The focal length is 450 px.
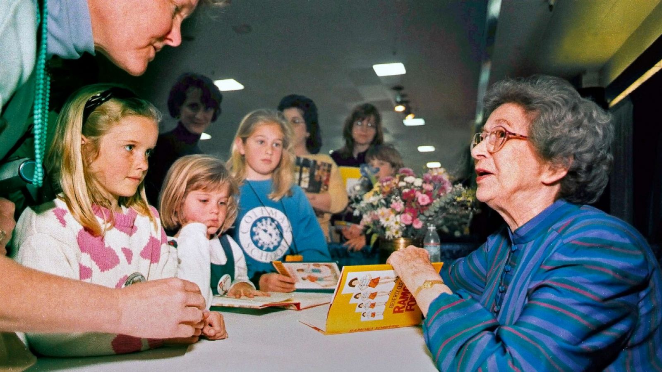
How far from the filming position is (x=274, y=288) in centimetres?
201

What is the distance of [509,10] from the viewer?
7.99 ft

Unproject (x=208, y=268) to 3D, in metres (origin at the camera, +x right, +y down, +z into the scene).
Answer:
(-0.46, 0.31, 1.70)

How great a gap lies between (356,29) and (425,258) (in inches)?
55.8

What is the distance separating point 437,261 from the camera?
231 centimetres

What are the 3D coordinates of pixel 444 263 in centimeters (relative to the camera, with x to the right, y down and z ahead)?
(59, 40, 233)

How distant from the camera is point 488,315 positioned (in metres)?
1.02

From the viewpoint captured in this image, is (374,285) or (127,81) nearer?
(374,285)

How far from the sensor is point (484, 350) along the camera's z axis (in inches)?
36.5

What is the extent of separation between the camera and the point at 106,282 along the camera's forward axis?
1.28 m

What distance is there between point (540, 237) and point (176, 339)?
102 cm

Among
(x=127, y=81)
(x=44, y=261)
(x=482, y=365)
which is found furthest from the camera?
(x=127, y=81)

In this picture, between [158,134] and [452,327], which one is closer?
[452,327]

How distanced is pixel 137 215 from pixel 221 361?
598 mm

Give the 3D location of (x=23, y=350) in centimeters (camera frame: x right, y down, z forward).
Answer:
(-71, 38, 104)

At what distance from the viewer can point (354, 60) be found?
2398mm

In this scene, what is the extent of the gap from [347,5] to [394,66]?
0.40 metres

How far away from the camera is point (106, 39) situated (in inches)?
45.5

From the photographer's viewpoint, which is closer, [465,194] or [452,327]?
[452,327]

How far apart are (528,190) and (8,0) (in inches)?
50.5

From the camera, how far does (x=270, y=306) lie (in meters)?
1.71

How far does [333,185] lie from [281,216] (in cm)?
38

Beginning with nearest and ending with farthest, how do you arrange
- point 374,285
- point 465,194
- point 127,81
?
point 374,285 → point 127,81 → point 465,194
